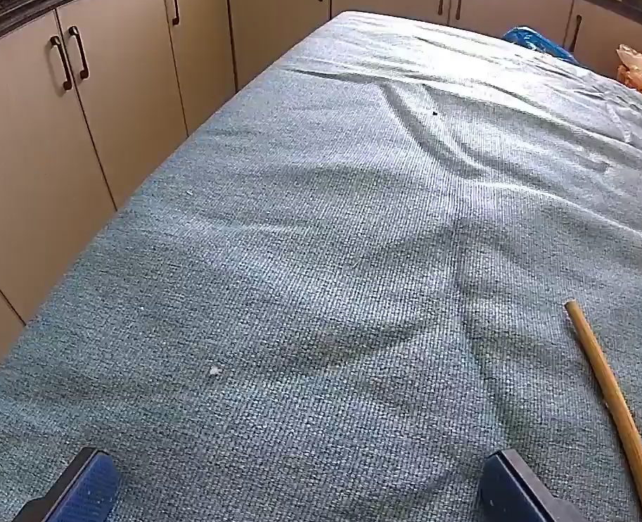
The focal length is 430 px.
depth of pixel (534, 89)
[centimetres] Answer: ~31 centimetres
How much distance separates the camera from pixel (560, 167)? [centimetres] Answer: ~22 centimetres
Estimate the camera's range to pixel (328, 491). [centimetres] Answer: ~10 centimetres
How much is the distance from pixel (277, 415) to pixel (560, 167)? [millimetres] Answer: ~213 millimetres
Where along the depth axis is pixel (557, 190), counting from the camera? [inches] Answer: ~8 inches
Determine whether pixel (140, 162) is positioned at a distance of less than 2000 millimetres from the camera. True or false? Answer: true
